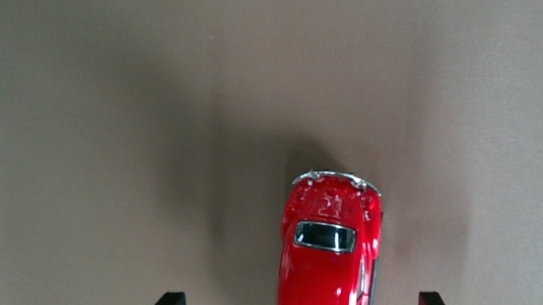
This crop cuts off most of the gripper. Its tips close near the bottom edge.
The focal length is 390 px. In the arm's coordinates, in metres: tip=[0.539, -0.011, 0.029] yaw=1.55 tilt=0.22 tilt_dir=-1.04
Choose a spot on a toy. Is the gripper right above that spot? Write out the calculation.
Toy: pixel (328, 294)
Where the gripper would land: (303, 299)
Gap right in the picture ≈ 0.012 m
Gap up in the picture ≈ 0.009 m
Picture right, in the arm's axes = (cos(yaw), sin(yaw)) = (cos(1.55), sin(1.55)) = (0.021, 1.000)
Picture up, in the arm's axes = (-sin(yaw), cos(yaw)) = (-1.000, 0.021)
Move = gap right × picture right + gap up × picture up = 0.012 × (0.021, 1.000) + 0.009 × (-1.000, 0.021) = (-0.009, 0.012) m
Goal = tip + move = (0.539, -0.011) + (-0.009, 0.012) = (0.530, 0.001) m
Distance to move = √((-0.009)² + 0.012²) = 0.015 m
Lined up (within 0.02 m)? 0.015 < 0.02, so yes
